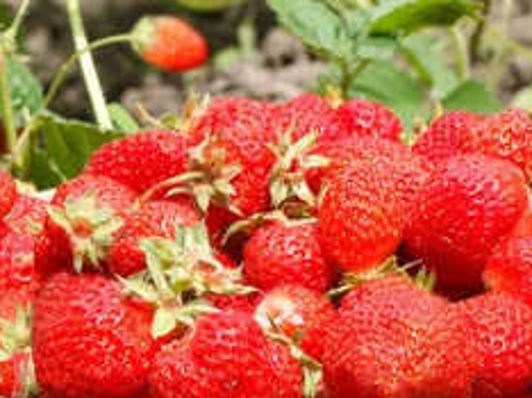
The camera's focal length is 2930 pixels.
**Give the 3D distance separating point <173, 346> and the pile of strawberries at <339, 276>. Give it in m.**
Close to 0.055 m.

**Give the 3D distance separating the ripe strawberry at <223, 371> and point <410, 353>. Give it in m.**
Close to 0.041 m.

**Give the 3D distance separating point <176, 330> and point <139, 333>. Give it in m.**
Close to 0.009 m.

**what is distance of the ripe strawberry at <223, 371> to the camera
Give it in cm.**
About 63.6 cm.

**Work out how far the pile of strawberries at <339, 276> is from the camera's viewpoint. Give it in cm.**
The camera is 68.9 cm from the pile of strawberries at <339, 276>.

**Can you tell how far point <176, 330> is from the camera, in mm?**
Somewhere near 660 mm.

